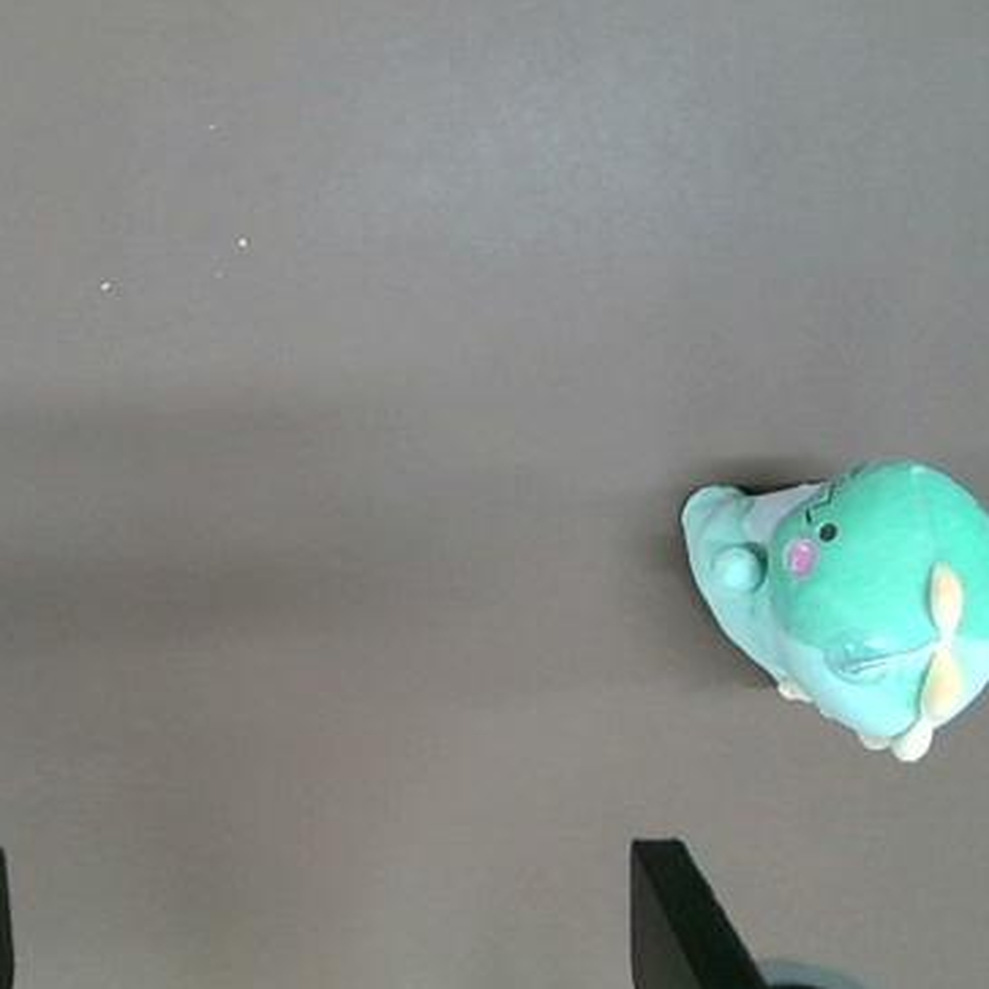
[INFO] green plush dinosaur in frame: True.
